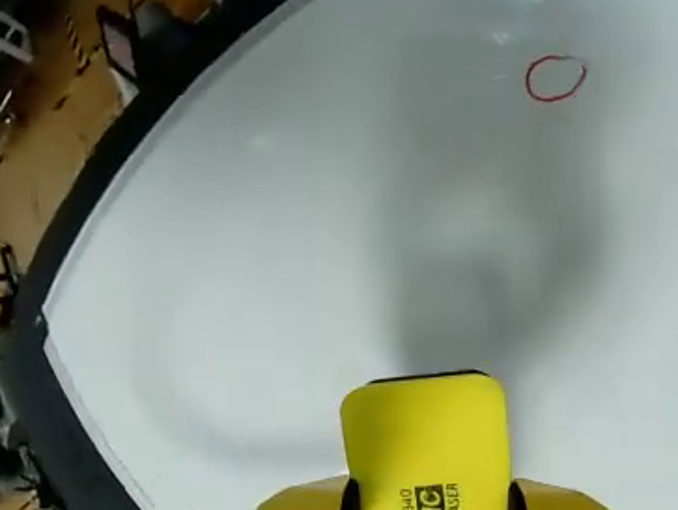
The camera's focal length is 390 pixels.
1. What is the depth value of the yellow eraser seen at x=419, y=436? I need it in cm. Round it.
~9 centimetres
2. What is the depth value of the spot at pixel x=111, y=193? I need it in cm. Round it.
~24 centimetres
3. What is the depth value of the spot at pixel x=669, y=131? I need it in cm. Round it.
~15 centimetres
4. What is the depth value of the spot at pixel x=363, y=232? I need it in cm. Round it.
~19 centimetres
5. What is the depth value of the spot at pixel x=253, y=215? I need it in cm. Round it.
~21 centimetres
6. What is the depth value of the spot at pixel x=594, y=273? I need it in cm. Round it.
~16 centimetres
